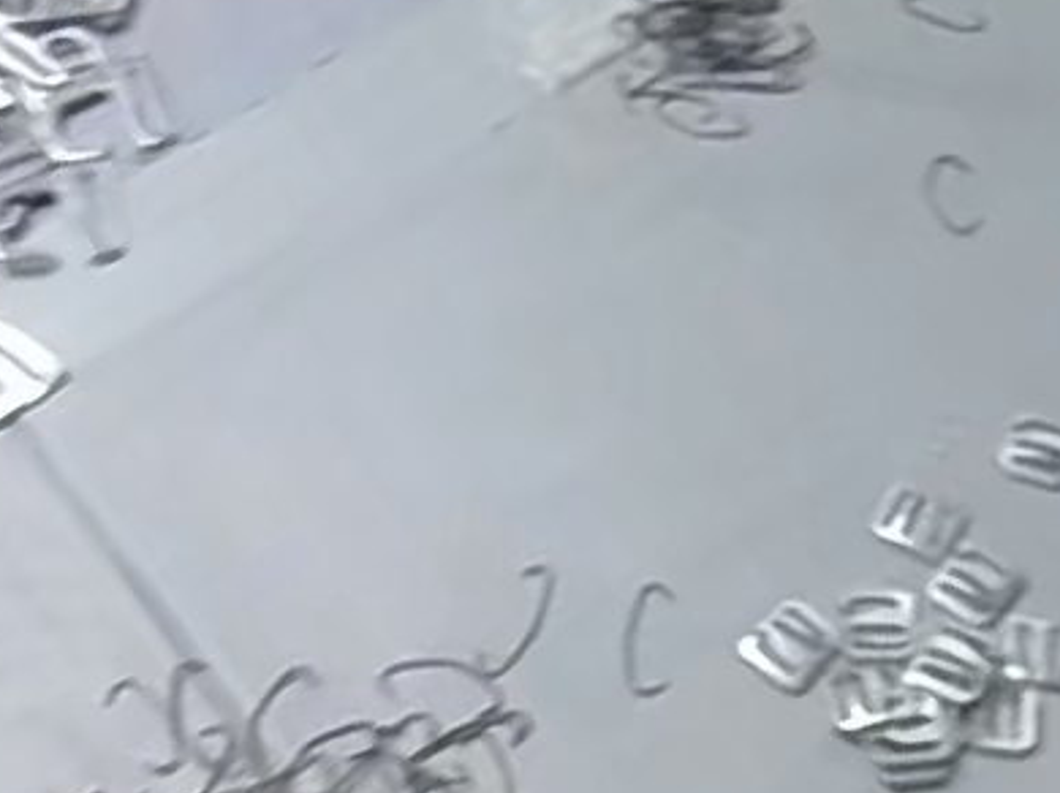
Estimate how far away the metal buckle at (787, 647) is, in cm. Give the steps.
Opposite edges: (761, 677), (823, 614)
Actual span: about 2.7 cm
Span in the image = sqrt((823 - 761)^2 + (677 - 614)^2) = 88 px
Focal length: about 1590 px
Depth = focal length * actual span / span in the image = 1590 * 2.7 / 88 = 48.8 cm
